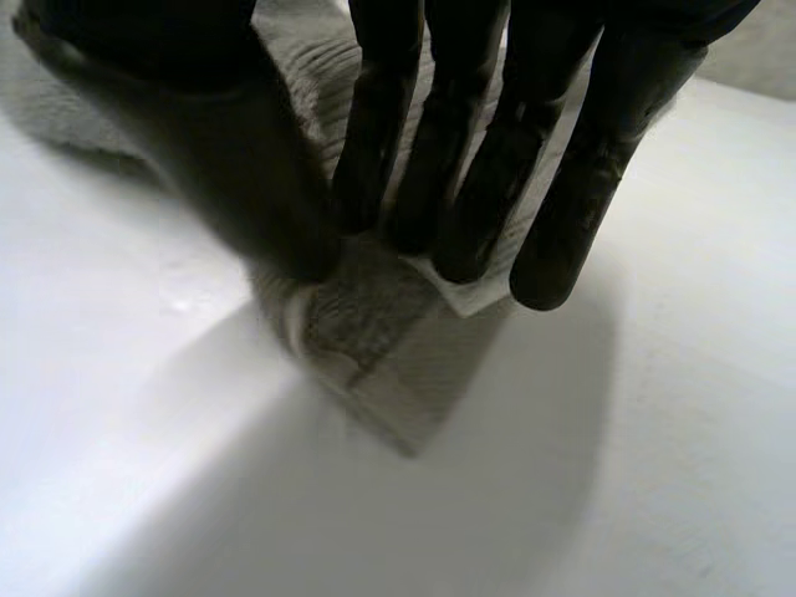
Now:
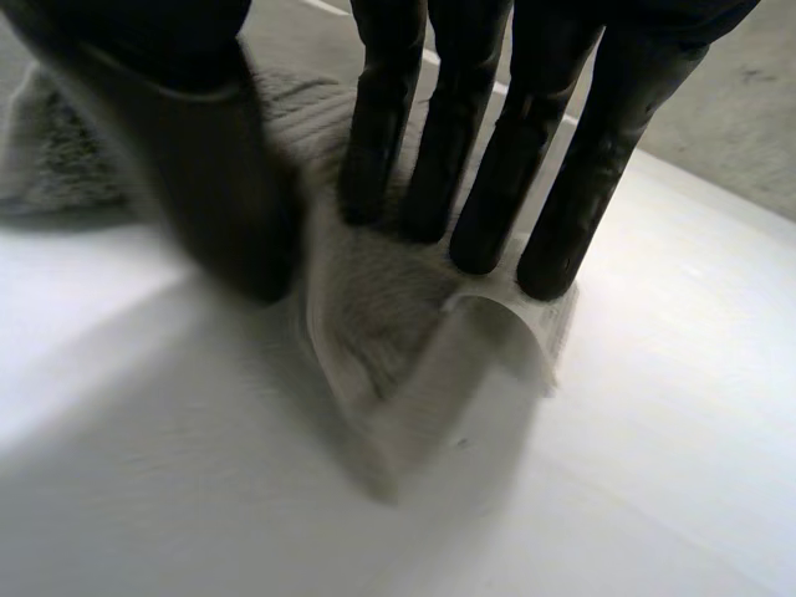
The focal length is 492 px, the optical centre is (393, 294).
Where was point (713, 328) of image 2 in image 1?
out of view
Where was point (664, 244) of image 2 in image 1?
out of view
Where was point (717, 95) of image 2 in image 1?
out of view
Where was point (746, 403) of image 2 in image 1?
out of view
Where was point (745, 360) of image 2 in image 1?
out of view
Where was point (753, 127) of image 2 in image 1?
out of view
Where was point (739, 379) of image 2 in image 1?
out of view
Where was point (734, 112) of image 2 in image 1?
out of view
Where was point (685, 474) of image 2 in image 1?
out of view
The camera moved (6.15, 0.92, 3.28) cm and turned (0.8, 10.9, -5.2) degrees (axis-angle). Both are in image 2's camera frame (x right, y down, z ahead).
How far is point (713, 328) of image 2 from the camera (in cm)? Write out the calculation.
Same point in image 1: out of view, so can't triangulate
Depth ~ 20.3 cm
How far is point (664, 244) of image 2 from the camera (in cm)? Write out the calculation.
Same point in image 1: out of view, so can't triangulate
Depth ~ 27.2 cm
